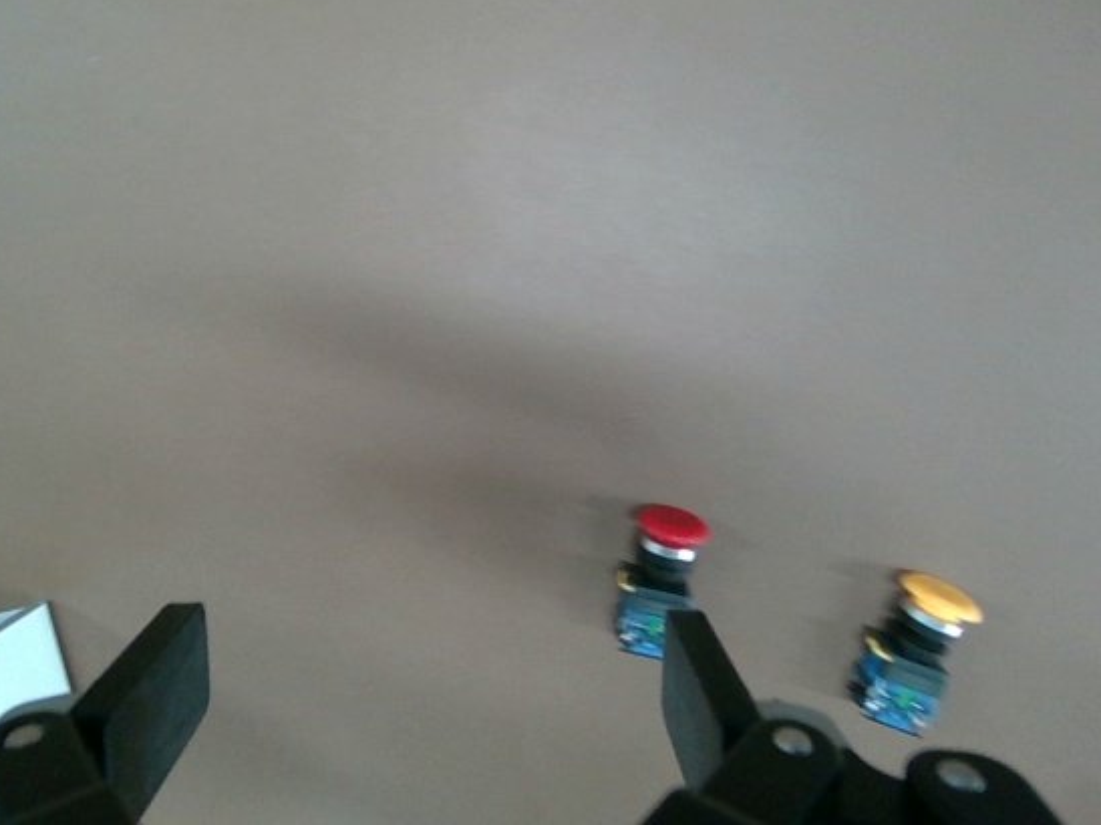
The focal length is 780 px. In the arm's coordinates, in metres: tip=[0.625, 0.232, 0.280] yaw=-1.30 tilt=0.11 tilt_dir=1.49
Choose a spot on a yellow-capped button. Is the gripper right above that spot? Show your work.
Yellow-capped button: at (938, 598)
Where the gripper would land: (523, 411)
Gap right in the image ≈ 0.220 m
Gap up in the image ≈ -0.096 m
Image right, in the arm's axes = (cos(yaw), sin(yaw)) = (cos(-1.30), sin(-1.30)) = (0.267, -0.964)
Image up, in the arm's axes = (-sin(yaw), cos(yaw)) = (0.964, 0.267)
Move = gap right · image right + gap up · image up = 0.220 · (0.267, -0.964) + (-0.096) · (0.964, 0.267) = (-0.034, -0.238) m
New position = tip + move = (0.625, 0.232) + (-0.034, -0.238) = (0.591, -0.006) m
Distance to move = √((-0.034)² + (-0.238)²) = 0.240 m
Lined up (within 0.02 m)? 0.240 ≥ 0.02, so no
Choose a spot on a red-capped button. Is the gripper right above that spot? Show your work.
Red-capped button: at (675, 528)
Where the gripper would land: (523, 411)
Gap right in the image ≈ 0.083 m
Gap up in the image ≈ -0.060 m
Image right, in the arm's axes = (cos(yaw), sin(yaw)) = (cos(-1.30), sin(-1.30)) = (0.267, -0.964)
Image up, in the arm's axes = (-sin(yaw), cos(yaw)) = (0.964, 0.267)
Move = gap right · image right + gap up · image up = 0.083 · (0.267, -0.964) + (-0.060) · (0.964, 0.267) = (-0.036, -0.096) m
New position = tip + move = (0.625, 0.232) + (-0.036, -0.096) = (0.589, 0.136) m
Distance to move = √((-0.036)² + (-0.096)²) = 0.103 m
Lined up (within 0.02 m)? 0.103 ≥ 0.02, so no
